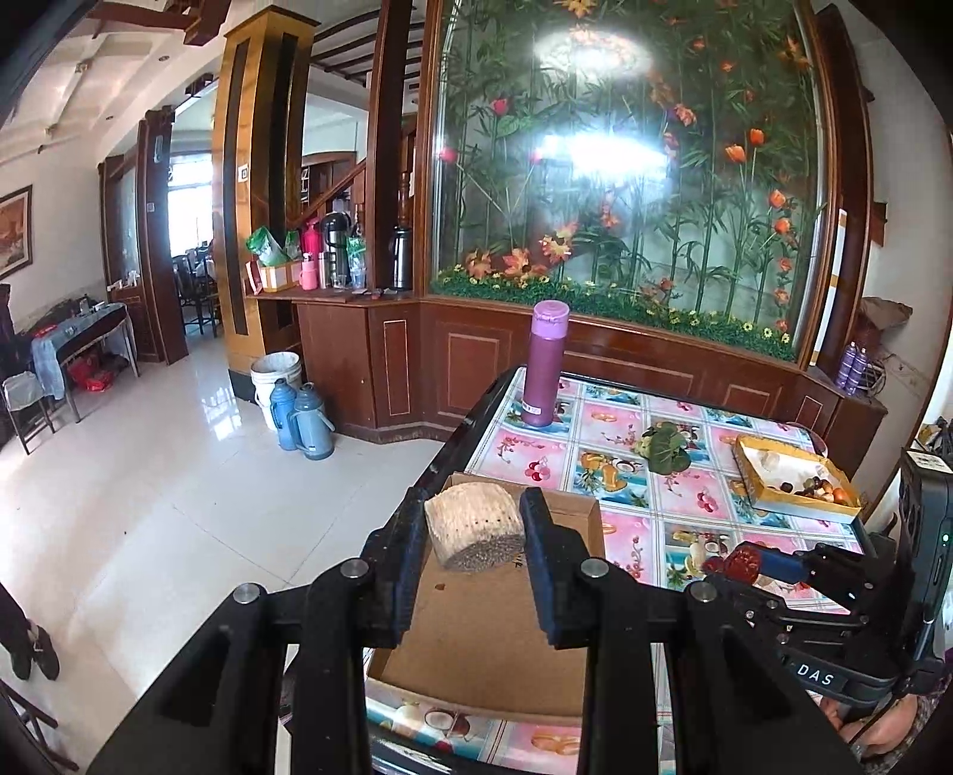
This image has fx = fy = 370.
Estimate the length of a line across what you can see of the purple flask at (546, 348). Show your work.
Physical span ≈ 22.9 cm
Edges: (537, 426), (552, 300)
Span in the image = sqrt((552 - 537)^2 + (426 - 300)^2) = 127 px
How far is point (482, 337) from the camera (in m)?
1.553
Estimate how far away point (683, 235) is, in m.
1.196
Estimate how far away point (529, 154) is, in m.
1.207
